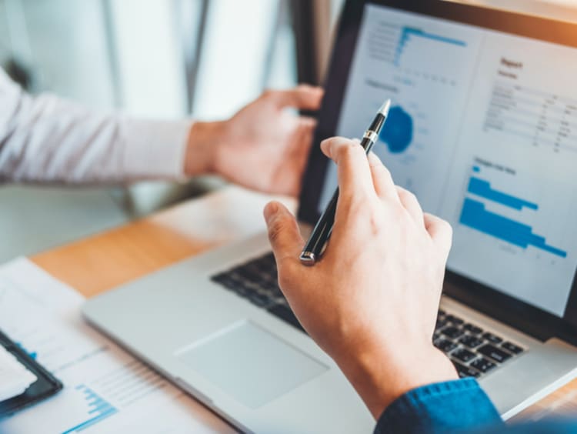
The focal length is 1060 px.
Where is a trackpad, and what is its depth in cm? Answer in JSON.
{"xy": [250, 364], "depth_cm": 83.4}
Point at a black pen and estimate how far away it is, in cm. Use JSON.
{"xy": [331, 208], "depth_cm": 76.1}
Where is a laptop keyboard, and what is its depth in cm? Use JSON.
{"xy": [446, 334], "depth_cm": 84.4}
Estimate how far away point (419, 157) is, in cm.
92.4
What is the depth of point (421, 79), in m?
0.920
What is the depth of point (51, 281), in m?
0.983
